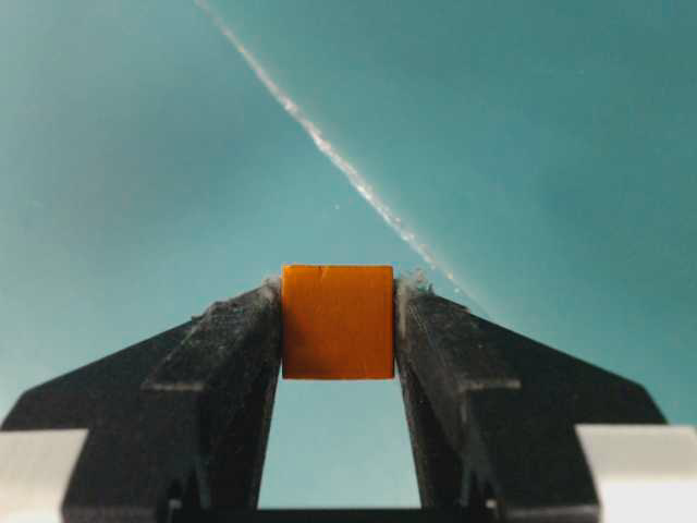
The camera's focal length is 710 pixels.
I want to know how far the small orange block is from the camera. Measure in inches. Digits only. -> 5.5
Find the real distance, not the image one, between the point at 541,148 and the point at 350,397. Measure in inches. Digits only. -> 5.7
